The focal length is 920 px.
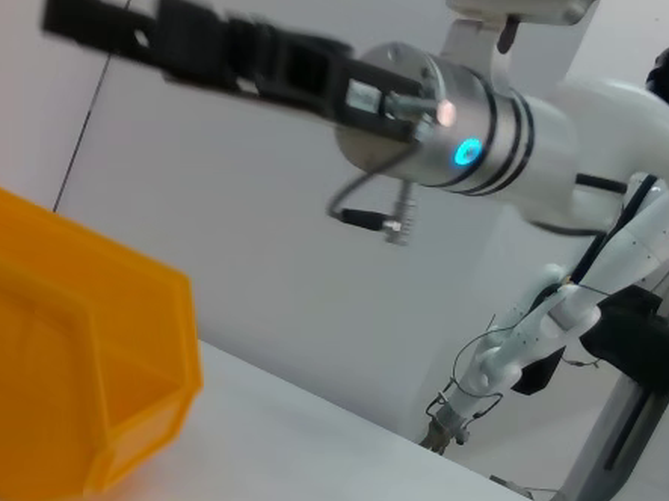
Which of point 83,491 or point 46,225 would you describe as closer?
point 83,491

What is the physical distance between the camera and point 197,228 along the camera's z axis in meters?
0.900

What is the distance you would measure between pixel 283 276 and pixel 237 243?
0.055 metres

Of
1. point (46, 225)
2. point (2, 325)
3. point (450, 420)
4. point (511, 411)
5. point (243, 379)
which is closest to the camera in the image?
point (2, 325)

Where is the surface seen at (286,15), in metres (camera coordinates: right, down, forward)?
(-0.045, -0.216, 0.858)

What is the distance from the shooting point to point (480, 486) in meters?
0.819

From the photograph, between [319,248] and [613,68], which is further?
[613,68]

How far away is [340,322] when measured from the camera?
0.889m

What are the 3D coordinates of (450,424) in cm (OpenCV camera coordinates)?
(28.1, 42.4, 224.4)

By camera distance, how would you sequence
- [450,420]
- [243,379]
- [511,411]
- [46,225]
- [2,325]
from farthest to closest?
[511,411]
[450,420]
[243,379]
[46,225]
[2,325]

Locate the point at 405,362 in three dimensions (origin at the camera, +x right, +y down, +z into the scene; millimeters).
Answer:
(68, 108, 885)

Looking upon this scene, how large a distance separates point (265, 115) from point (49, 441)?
1.604 ft

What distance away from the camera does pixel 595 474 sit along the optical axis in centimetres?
226.4

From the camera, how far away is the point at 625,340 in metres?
2.165

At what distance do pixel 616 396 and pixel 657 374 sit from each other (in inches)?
8.66

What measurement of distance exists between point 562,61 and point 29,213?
486mm

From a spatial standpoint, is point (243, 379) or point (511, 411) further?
point (511, 411)

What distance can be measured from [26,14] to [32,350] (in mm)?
378

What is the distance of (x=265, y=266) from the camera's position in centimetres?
89.3

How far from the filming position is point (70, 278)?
1.854ft

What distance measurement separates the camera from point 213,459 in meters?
0.629

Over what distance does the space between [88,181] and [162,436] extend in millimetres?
444

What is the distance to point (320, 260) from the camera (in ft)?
2.899
